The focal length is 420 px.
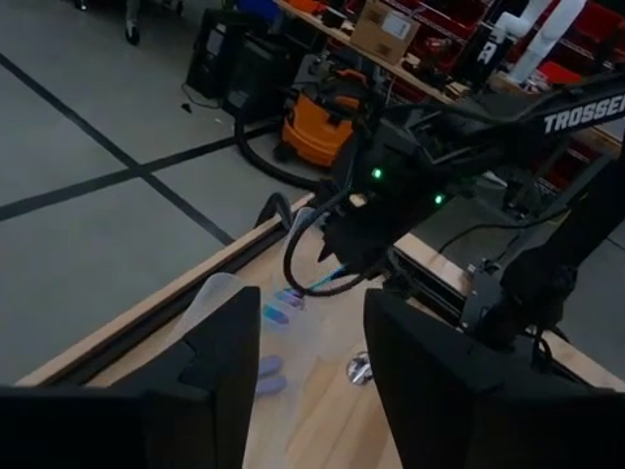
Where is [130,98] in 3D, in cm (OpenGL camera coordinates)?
(-112.5, 84.2, -252.7)

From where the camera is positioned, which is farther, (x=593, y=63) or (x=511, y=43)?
(x=593, y=63)

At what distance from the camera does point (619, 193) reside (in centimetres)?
53.7

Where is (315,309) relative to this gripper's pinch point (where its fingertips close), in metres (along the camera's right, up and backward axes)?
(0.002, -0.085, -0.483)

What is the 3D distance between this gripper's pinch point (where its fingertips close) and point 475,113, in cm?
36.9

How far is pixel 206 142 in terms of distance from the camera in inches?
99.54

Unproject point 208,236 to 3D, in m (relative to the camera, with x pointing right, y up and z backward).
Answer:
(-0.479, -0.009, -1.914)

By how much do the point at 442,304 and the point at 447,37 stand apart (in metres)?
2.44

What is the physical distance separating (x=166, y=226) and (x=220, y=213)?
31.8cm

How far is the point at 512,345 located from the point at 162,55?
3316mm

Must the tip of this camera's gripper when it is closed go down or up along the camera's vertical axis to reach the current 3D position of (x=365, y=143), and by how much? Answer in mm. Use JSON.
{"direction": "up", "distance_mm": 108}

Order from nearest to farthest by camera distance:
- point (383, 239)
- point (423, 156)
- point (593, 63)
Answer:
point (423, 156) < point (383, 239) < point (593, 63)

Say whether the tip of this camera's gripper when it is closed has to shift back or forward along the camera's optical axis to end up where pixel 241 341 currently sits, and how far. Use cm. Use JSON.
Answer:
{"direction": "back", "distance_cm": 3.5}

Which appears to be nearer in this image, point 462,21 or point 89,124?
point 89,124

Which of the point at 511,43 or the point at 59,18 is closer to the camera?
the point at 511,43

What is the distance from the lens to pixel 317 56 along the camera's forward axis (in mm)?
3024

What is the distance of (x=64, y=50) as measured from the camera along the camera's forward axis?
2.62 m

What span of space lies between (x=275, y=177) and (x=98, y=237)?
1.19m

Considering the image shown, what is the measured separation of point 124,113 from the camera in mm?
2366

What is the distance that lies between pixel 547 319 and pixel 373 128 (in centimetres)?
43.8

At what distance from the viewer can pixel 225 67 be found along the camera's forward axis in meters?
2.86

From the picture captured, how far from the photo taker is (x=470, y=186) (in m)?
0.45

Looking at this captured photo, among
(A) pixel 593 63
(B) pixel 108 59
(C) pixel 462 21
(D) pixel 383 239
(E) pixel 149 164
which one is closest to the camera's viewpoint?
(D) pixel 383 239

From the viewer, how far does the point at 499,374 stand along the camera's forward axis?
0.07 m

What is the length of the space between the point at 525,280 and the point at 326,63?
2577mm

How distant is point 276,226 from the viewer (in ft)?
2.24

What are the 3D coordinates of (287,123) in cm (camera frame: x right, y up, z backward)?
(-17.0, 72.4, -274.6)
